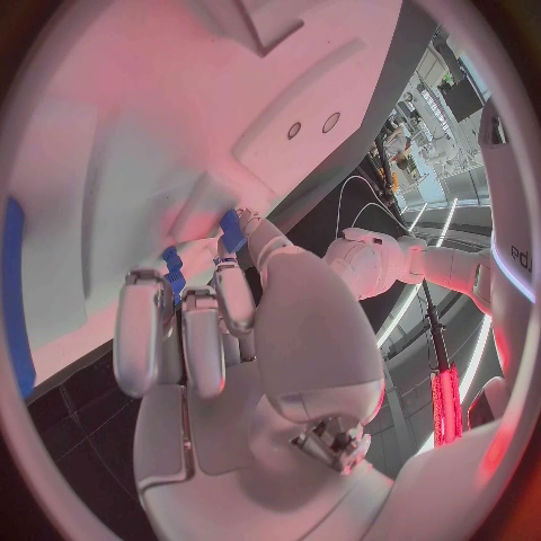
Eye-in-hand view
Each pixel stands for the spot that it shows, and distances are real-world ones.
Euclidean the spot at pixel x=221, y=141–the spot at pixel x=268, y=169 = 0.06 meters
the spot at pixel x=219, y=195 → the spot at pixel x=213, y=245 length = 0.08 meters
distance camera to the spot at pixel x=234, y=219 = 0.12 meters
sensor-to-spot at pixel x=213, y=245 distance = 0.17 meters
deeper of the spot at pixel x=262, y=196 and the spot at pixel x=268, y=169 = the spot at pixel x=262, y=196
